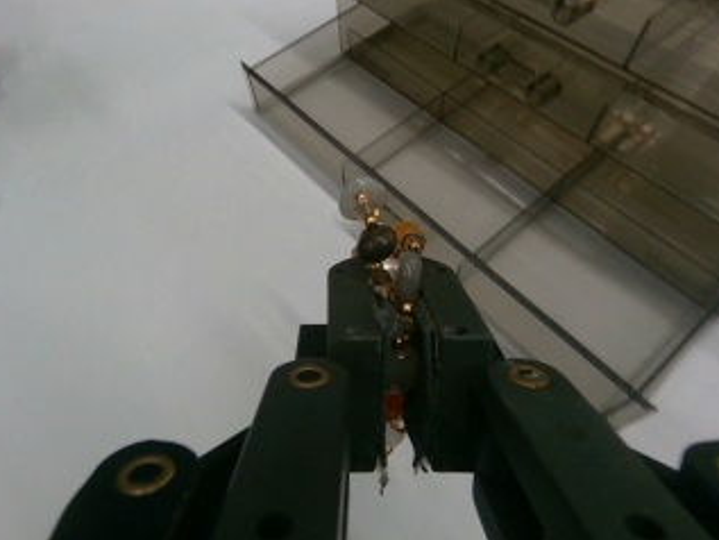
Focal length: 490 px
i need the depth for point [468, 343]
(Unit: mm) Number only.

79

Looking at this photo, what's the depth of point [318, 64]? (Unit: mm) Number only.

270

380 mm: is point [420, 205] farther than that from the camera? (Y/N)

N

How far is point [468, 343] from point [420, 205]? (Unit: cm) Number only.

15.8

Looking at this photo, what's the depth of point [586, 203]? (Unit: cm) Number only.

21.6

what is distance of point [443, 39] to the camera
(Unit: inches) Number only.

8.8

